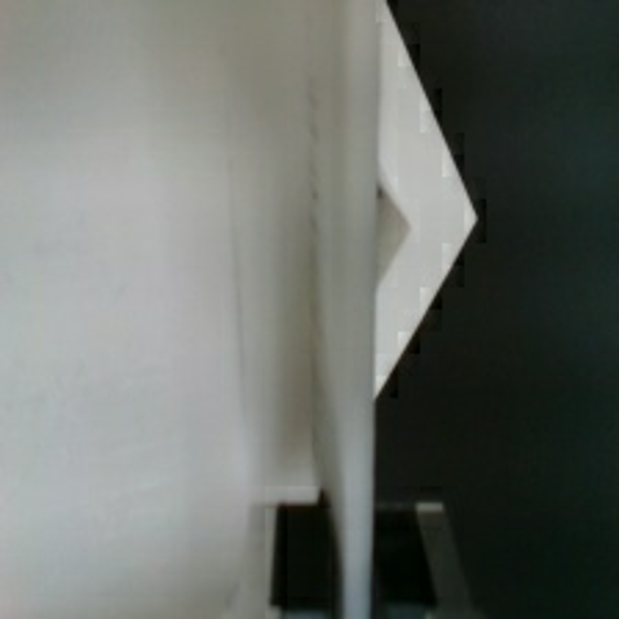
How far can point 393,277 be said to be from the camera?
15.8 cm

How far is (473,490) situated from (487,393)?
0.105ft

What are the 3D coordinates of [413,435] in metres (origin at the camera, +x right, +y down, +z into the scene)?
(0.048, 0.036, 0.212)

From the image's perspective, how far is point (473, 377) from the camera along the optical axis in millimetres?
214

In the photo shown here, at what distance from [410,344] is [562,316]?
8.2 cm

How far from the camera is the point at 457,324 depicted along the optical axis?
205mm

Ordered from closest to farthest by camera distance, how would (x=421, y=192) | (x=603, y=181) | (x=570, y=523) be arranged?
1. (x=421, y=192)
2. (x=603, y=181)
3. (x=570, y=523)

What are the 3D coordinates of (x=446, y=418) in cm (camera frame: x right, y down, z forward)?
(6.5, 3.2, 21.5)

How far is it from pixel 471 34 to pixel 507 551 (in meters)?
0.16

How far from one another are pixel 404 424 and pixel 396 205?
78mm

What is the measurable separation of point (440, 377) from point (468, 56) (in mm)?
82

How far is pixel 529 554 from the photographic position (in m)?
0.25

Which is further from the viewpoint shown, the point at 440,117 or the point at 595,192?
the point at 595,192

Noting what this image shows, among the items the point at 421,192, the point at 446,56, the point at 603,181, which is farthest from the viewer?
the point at 603,181

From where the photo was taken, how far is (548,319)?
21.8 centimetres

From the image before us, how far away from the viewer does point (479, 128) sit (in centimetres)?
18.7

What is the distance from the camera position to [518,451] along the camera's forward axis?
0.758 ft

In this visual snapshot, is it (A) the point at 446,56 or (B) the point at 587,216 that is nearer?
(A) the point at 446,56

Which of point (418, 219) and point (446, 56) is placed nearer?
point (418, 219)

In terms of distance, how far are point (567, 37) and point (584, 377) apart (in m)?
0.10

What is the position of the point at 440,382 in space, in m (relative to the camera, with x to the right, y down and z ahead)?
(0.061, 0.021, 0.210)

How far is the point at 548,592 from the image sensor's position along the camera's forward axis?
0.26m

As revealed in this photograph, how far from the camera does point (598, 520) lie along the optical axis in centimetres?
25.5
